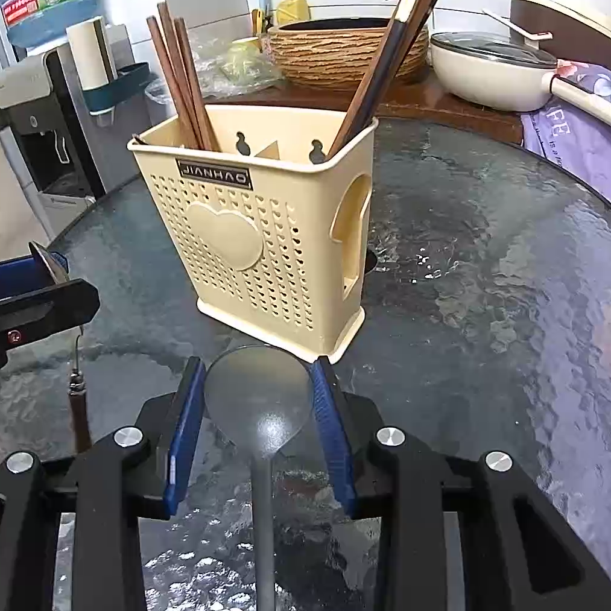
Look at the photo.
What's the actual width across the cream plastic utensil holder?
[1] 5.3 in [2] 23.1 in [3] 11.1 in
[1]
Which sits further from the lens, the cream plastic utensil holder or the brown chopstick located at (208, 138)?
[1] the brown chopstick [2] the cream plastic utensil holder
[1]
